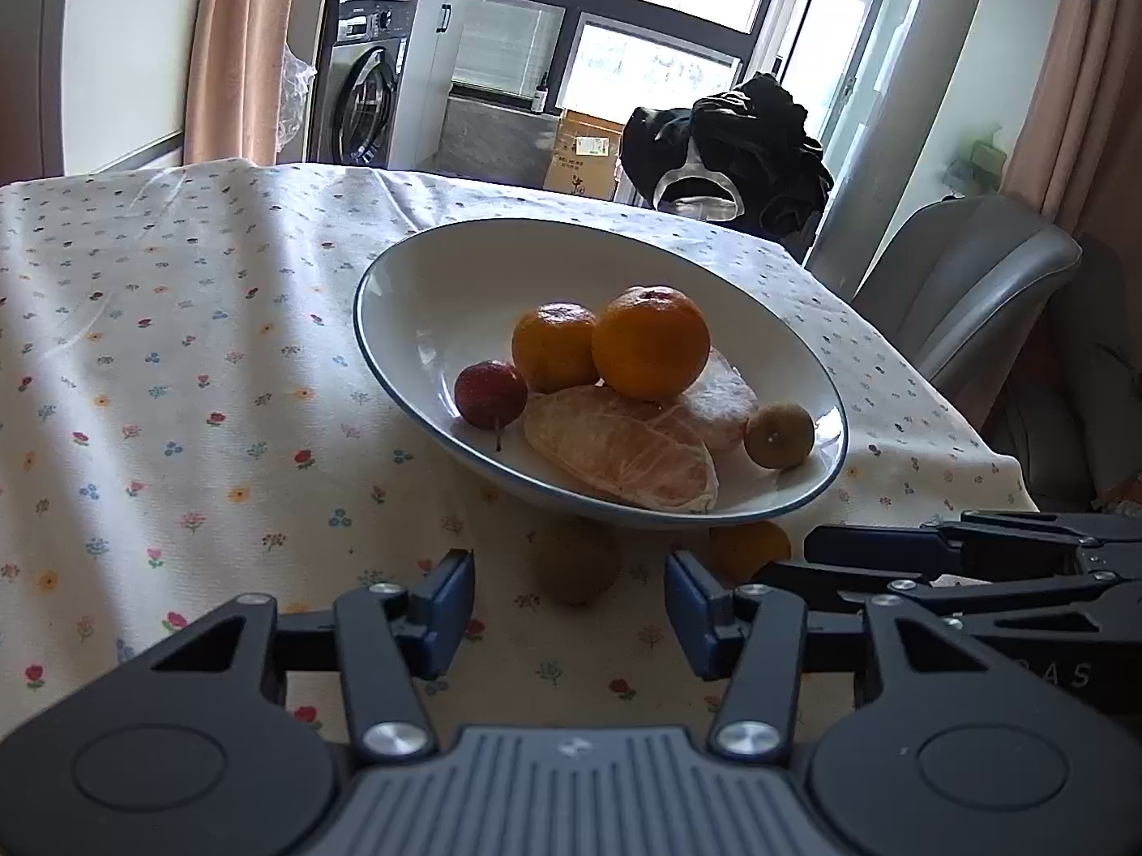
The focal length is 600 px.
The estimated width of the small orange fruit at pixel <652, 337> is 4.2 centimeters.
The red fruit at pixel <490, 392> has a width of 2.6 centimeters.
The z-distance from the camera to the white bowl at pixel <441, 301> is 25.6 centimeters.
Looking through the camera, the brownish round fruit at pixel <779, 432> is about 21.4 centimeters away.
